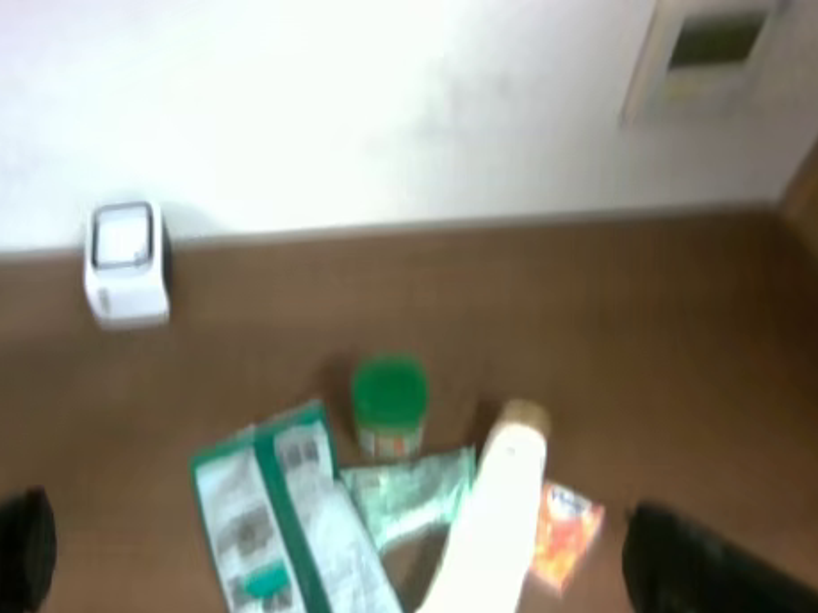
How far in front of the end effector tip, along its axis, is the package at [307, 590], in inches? 9.9 inches.
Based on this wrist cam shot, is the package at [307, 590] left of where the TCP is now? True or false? True.
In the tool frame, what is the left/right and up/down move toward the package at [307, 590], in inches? 0.6 inches to the left / 12.3 inches down.
